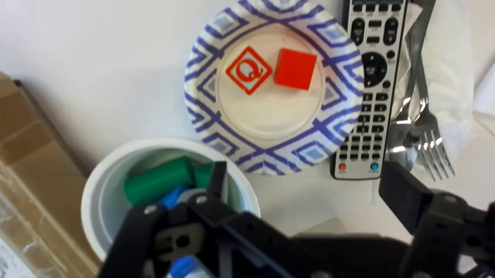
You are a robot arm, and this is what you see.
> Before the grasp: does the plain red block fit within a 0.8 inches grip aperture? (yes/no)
No
